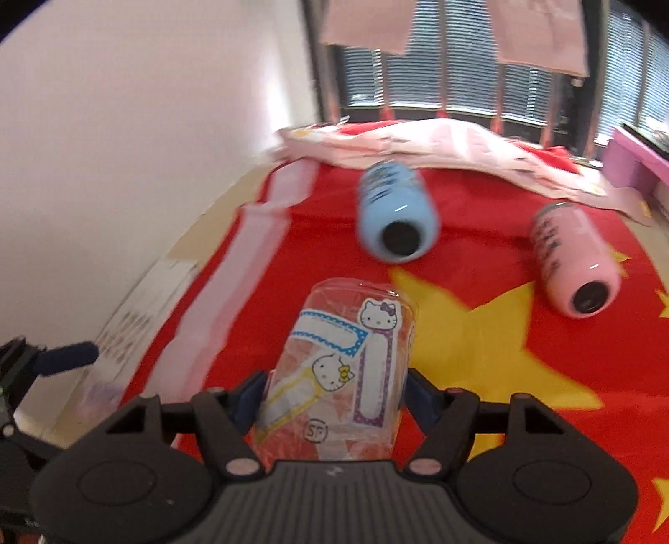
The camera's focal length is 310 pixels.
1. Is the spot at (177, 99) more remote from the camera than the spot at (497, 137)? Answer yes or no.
No.
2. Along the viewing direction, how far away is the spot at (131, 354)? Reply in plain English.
Roughly 27.6 cm.
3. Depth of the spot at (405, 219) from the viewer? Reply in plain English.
It's roughly 27.8 cm from the lens.
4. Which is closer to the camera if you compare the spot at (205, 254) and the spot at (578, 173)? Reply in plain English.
The spot at (205, 254) sits closer.
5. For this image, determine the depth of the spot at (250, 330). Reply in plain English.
28.5 cm, roughly.
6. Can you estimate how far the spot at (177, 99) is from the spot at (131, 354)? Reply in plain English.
~37.0 cm
